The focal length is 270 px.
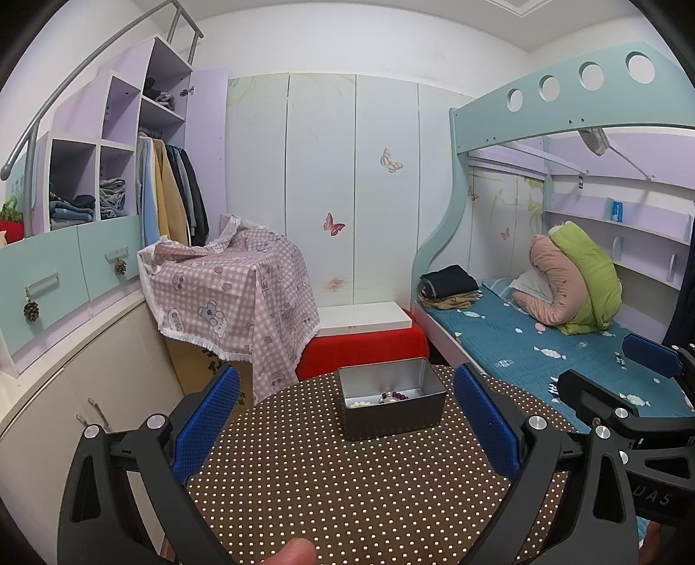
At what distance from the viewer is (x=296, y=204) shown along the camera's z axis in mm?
1477

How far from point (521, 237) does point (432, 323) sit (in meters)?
1.07

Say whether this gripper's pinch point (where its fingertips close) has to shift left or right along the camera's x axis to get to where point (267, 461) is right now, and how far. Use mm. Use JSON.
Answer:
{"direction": "left", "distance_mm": 109}

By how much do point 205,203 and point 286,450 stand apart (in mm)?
1417

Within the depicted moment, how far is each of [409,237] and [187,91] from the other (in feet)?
5.54

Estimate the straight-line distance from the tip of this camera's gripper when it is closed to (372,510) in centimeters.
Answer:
23.5

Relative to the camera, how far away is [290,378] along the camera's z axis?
2.996 ft

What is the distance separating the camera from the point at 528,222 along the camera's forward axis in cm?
168.8

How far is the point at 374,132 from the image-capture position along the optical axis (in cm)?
139.7

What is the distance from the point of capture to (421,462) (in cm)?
29.2

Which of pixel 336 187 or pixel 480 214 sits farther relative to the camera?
pixel 480 214

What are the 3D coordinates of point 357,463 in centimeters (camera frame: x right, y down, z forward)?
(1.1, 22.3, 30.0)

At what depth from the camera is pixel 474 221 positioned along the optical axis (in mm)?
1642

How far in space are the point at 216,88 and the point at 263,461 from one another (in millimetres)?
1750

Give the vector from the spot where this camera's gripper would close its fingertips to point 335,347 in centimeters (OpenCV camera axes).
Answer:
(-7.3, 25.2, 122.4)

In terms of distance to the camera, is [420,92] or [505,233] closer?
[420,92]

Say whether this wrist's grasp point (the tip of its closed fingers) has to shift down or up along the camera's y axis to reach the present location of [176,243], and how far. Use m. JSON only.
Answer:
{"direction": "up", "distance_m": 0.222}

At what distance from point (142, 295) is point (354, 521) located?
3.164 feet

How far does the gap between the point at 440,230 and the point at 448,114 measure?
0.80 meters

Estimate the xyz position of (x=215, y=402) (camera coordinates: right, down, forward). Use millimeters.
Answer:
(-50, 41, 85)

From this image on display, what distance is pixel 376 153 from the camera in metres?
1.44

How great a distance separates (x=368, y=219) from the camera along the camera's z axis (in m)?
1.56

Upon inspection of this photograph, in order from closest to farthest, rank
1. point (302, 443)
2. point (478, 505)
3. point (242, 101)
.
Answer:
point (478, 505) → point (302, 443) → point (242, 101)

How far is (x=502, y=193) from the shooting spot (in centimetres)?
159.6

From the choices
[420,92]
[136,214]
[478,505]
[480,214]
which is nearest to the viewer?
[478,505]

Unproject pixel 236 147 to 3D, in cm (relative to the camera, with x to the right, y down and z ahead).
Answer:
(-65.7, -83.8, 130.5)

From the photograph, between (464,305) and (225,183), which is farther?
(464,305)
